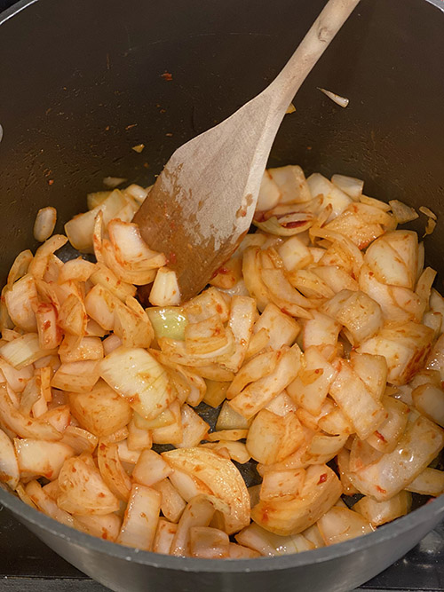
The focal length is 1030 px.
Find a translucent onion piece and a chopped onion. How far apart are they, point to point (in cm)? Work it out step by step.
Translucent onion piece: pixel (300, 505), depth ≈ 39.9 cm
Chopped onion: pixel (218, 485), depth ≈ 40.7 cm
Gap in the image plane ≈ 3.2 cm
Depth gap = 40.7 − 39.9 = 0.8 cm
Total distance = √(gap in the image plane² + depth gap²) = √(3.2² + 0.8²) = 3.3 cm
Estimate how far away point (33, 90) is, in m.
0.43
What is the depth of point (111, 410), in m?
0.42
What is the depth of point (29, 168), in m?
0.45
